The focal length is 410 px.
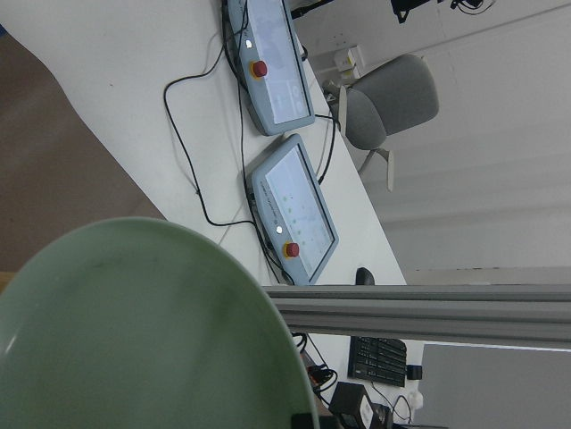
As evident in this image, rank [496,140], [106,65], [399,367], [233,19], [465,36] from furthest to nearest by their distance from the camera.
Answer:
[496,140] → [465,36] → [399,367] → [233,19] → [106,65]

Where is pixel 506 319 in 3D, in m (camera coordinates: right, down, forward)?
(0.188, 0.088, 0.353)

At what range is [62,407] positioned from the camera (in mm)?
190

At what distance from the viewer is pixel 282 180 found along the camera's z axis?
0.813 m

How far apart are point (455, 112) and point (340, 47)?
668 millimetres

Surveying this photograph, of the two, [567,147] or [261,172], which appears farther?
[567,147]

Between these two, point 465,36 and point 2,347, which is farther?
point 465,36

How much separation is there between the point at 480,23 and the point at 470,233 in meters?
1.083

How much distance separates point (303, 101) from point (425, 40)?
1.354 meters

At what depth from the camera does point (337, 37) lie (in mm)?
2106

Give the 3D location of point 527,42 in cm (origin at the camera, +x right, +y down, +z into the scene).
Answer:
(105.2, -75.5, 179.0)

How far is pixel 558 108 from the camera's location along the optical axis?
186.4 centimetres

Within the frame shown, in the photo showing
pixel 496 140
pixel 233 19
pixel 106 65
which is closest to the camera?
pixel 106 65

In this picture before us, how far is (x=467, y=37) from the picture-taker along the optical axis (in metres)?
1.883

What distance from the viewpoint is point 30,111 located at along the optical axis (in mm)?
366

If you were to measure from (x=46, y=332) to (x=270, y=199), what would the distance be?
59.5cm

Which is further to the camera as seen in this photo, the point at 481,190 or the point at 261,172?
the point at 481,190

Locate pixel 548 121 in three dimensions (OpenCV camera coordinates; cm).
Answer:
(121.5, -43.6, 190.9)

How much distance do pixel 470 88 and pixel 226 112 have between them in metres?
1.658

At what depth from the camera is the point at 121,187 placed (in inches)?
17.20

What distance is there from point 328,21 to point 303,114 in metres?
1.408

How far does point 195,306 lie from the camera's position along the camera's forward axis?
200 millimetres

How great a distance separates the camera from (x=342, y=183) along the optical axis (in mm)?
1095
